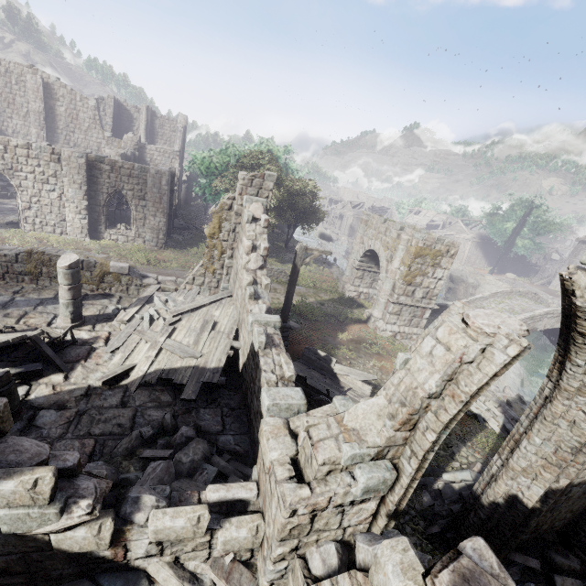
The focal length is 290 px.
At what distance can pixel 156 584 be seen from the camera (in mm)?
3664

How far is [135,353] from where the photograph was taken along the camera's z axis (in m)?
8.53

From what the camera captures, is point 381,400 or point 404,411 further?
point 381,400

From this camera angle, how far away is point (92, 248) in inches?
791

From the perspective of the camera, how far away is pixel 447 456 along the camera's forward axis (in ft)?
29.3

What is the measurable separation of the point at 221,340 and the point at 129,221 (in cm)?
2513

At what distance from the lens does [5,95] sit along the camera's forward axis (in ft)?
102

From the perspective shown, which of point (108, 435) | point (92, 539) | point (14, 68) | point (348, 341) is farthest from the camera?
point (14, 68)

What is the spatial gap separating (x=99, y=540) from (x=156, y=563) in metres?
0.92

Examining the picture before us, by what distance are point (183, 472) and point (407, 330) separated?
48.3ft

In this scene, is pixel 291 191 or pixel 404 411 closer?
pixel 404 411

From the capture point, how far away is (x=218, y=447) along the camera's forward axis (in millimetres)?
6188

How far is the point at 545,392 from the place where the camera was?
517 centimetres

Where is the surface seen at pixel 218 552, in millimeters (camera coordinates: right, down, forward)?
(-1012, 3521, 3975)

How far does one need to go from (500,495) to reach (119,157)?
34493mm

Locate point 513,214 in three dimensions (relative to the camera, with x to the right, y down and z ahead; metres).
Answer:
(35.02, -12.45, 46.59)

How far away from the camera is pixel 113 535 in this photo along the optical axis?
3365mm

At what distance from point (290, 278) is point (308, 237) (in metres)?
58.1

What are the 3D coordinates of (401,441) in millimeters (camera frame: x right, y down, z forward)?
(1360, 1865, 3672)

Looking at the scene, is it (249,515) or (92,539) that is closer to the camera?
(92,539)

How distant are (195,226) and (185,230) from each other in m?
2.74

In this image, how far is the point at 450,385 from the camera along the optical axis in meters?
3.45

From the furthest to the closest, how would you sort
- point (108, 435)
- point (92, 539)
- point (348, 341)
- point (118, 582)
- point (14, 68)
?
point (14, 68), point (348, 341), point (108, 435), point (118, 582), point (92, 539)
